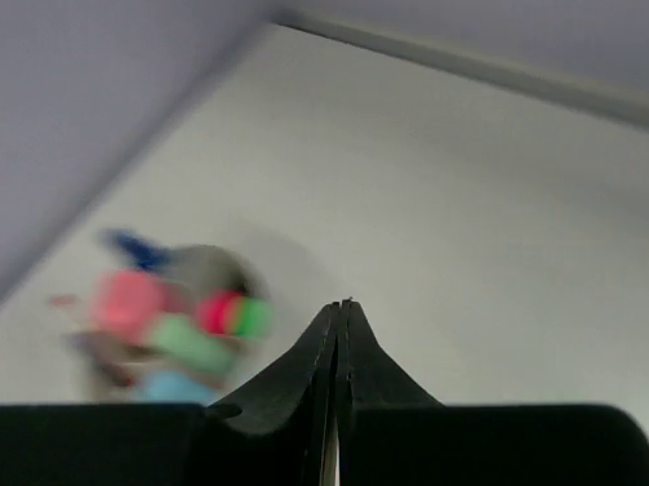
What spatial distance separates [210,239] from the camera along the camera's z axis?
20.80 inches

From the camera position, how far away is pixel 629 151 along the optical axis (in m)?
0.419

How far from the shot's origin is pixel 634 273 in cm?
36.1

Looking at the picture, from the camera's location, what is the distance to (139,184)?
0.613 metres

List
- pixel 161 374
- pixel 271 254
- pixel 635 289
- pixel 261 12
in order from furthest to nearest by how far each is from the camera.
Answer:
pixel 261 12, pixel 271 254, pixel 635 289, pixel 161 374

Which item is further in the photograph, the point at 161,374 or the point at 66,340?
the point at 66,340

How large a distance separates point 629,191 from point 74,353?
526 millimetres

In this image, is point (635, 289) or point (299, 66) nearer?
point (635, 289)

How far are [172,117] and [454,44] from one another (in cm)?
35.2

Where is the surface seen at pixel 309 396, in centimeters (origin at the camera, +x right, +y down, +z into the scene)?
(-0.3, 2.7, 8.8)

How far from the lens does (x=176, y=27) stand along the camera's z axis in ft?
1.972

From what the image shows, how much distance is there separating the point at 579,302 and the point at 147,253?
12.17 inches

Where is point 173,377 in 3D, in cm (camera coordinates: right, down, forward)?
(-8.5, 7.6, 29.4)

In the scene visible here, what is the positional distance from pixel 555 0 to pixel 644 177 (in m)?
0.176

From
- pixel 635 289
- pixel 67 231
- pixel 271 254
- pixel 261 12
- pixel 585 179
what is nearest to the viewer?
pixel 635 289

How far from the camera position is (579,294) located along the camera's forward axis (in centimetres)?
36.7

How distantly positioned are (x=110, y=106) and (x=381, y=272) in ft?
1.224

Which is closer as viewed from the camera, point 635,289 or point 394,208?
point 635,289

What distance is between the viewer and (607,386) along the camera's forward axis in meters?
0.328

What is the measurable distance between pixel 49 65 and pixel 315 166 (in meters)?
0.285

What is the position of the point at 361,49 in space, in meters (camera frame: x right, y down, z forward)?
(0.046, -0.235, 0.619)

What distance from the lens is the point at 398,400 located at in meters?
0.080

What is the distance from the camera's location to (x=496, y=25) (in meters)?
0.507
